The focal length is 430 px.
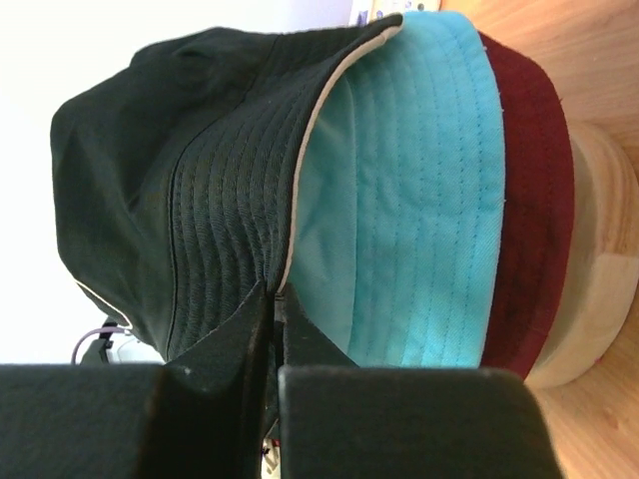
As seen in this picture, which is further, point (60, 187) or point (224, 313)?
point (60, 187)

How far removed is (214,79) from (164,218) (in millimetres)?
67

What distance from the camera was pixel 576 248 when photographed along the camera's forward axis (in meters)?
0.199

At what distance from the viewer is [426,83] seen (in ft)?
0.489

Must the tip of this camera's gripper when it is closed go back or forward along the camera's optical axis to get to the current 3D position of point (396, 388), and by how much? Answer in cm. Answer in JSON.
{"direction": "back", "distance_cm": 11.5}

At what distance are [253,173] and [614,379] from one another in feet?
0.595

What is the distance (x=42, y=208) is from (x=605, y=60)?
0.970 meters

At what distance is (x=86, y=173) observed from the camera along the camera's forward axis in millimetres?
180

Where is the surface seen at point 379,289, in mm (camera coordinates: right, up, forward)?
(21, -17, 151)

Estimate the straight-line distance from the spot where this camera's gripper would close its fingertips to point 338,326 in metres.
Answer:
0.025

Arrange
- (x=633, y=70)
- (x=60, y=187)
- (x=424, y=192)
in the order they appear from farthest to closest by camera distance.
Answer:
1. (x=633, y=70)
2. (x=60, y=187)
3. (x=424, y=192)

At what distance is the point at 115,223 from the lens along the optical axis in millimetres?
175

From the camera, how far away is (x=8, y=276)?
900mm

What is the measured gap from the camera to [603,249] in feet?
0.617

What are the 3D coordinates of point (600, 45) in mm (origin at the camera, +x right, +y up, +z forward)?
(149, 103, 234)

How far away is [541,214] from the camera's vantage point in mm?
158

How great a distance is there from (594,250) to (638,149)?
2.11 inches

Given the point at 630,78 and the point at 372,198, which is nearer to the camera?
the point at 372,198

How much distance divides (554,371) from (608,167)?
10.0 cm

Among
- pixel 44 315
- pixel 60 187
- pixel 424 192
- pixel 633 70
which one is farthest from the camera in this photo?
pixel 44 315

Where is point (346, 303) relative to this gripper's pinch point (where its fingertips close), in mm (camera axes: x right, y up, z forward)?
(25, -4, 3)

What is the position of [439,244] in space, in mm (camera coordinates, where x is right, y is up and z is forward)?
(40, -2, 145)

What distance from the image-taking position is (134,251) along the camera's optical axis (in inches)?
6.72

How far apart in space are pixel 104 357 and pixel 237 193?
52.2cm

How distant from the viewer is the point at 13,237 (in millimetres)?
877

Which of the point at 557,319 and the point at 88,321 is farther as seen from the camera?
the point at 88,321

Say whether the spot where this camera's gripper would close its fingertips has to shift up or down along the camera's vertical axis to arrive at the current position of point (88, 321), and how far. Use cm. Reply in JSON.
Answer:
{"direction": "down", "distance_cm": 16.8}
